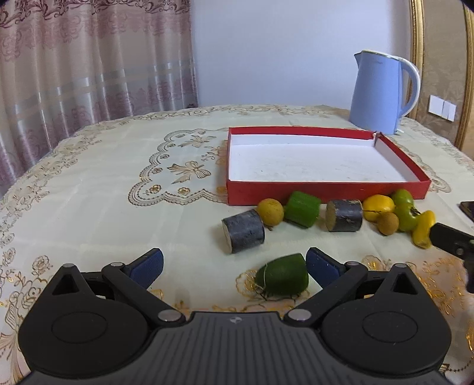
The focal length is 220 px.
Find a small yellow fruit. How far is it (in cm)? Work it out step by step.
Pixel: (270, 210)
Endpoints: (264, 199), (278, 224)
Apparent size = sqrt((278 - 264)^2 + (224 - 199)^2) = 29 px
Actual size: about 2.9 cm
Distance = focal length * actual size / apparent size = 220 * 2.9 / 29 = 22.0 cm
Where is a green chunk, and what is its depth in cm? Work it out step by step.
Pixel: (302, 209)
Endpoints: (287, 202), (318, 215)
Apparent size = sqrt((318 - 287)^2 + (215 - 202)^2) = 34 px
Actual size: about 3.5 cm
Distance = focal length * actual size / apparent size = 220 * 3.5 / 34 = 22.6 cm
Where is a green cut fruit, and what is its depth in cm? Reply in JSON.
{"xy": [283, 276], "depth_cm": 15.5}
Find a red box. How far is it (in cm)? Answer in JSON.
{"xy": [270, 162], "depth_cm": 34.4}
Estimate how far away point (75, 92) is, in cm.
64.8
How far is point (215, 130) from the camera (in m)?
0.477
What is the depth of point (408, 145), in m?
0.435
